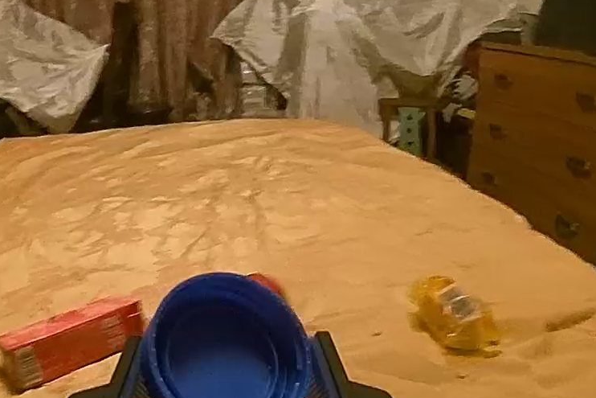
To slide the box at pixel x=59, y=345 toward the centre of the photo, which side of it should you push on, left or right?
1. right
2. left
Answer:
2. left
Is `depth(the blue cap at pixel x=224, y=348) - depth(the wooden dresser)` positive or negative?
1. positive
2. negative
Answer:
2. negative
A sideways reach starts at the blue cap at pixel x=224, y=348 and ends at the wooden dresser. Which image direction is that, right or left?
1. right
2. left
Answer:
1. right
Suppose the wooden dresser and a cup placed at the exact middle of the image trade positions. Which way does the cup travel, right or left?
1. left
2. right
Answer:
2. right
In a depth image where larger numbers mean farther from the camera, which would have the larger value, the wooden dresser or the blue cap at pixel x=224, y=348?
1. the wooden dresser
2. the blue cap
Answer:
1. the wooden dresser
